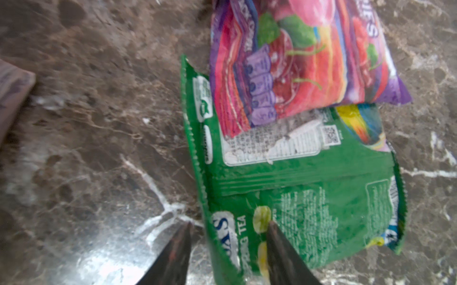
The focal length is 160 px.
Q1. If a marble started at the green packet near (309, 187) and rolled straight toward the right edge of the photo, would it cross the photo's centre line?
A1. no

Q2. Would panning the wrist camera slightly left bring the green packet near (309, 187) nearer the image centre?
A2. no

